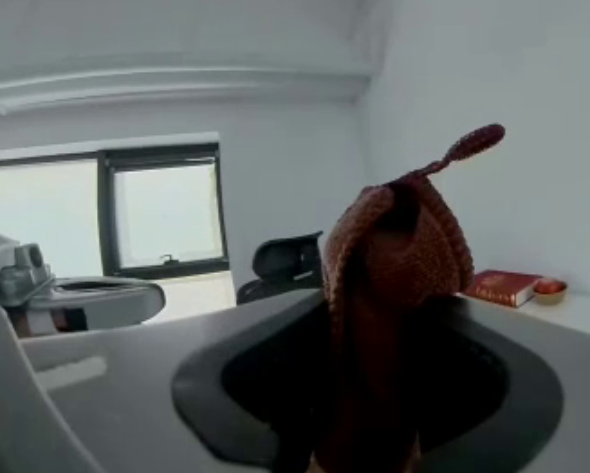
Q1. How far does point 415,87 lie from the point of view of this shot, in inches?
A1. 43.7

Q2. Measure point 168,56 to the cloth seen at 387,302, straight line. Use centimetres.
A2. 181.5

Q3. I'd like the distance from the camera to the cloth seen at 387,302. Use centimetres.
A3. 9.3

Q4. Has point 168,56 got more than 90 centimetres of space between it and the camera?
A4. yes

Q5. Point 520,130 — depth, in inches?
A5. 25.0

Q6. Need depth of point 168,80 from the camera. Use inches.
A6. 59.9

